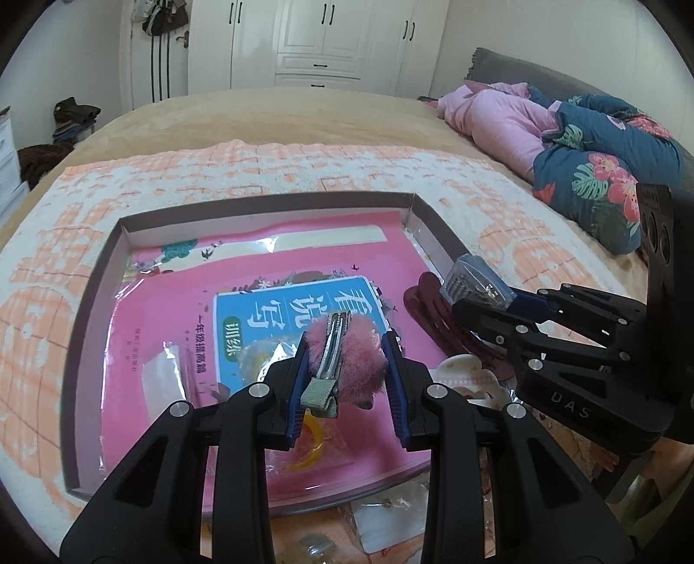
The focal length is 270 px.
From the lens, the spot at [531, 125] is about 55 centimeters away.
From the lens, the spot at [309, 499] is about 10 centimeters away.
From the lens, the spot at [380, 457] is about 12 centimeters away.
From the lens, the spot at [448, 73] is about 188 centimeters away.
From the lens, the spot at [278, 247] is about 23 centimeters away.
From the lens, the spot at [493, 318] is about 13 centimeters away.
